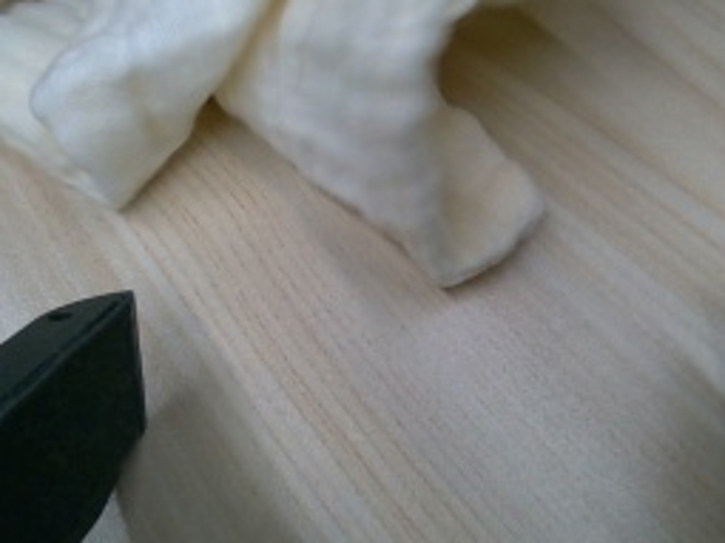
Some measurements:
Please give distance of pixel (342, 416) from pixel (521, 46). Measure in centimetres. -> 8.9
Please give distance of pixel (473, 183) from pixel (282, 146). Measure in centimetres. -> 3.5
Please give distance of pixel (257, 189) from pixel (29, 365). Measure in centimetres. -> 6.5
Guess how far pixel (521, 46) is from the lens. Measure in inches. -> 5.3
